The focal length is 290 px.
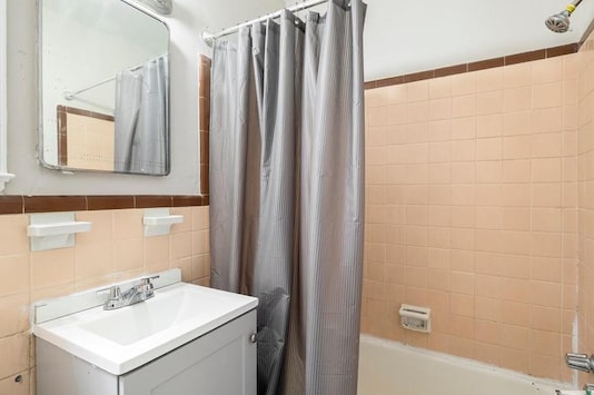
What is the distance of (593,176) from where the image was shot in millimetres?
1074

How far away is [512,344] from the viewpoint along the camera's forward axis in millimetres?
1406

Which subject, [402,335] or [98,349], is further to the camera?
[402,335]

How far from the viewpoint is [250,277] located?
52.7 inches

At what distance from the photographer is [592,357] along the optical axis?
100 centimetres

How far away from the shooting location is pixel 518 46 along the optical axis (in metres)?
1.41

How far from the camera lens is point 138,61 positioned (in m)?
1.19

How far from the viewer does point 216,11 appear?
1.52 m

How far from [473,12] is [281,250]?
1613mm

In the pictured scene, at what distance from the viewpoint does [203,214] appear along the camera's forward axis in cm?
144

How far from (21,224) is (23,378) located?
1.46ft

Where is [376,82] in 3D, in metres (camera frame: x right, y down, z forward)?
(0.51, -0.72, 1.81)

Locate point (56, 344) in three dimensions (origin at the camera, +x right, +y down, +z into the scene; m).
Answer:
(-0.65, 0.40, 0.84)

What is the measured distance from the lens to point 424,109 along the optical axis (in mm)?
1644

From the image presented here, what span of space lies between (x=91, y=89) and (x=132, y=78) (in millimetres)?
162

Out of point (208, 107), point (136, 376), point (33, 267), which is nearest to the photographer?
point (136, 376)

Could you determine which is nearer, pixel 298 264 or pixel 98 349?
pixel 98 349

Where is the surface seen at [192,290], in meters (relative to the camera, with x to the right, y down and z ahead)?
(-0.41, 0.38, 1.21)

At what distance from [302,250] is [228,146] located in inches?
23.7

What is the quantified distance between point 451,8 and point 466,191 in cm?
103

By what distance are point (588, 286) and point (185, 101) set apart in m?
1.90

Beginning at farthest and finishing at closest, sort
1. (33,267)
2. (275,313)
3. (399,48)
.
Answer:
(399,48), (275,313), (33,267)

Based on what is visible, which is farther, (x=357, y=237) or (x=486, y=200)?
(x=486, y=200)
